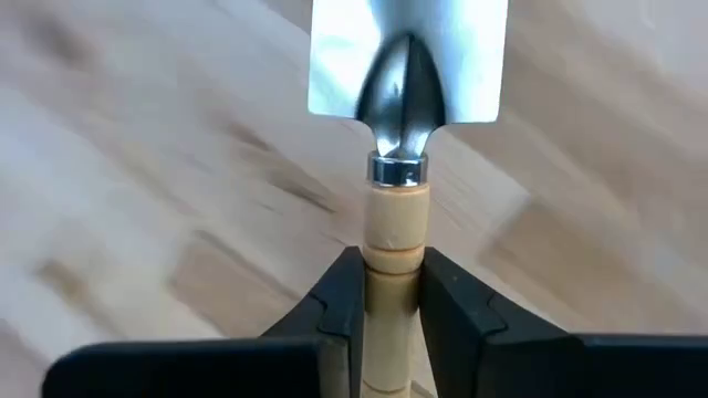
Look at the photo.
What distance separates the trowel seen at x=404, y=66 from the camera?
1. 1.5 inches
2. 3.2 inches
2
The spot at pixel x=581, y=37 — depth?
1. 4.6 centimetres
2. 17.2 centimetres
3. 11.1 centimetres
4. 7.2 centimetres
3
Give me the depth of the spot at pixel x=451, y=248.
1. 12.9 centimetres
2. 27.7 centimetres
1
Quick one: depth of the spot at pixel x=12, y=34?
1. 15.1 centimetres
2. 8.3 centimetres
1
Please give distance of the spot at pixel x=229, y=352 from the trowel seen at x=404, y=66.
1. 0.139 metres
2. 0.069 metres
2
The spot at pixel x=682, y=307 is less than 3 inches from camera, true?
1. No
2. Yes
1
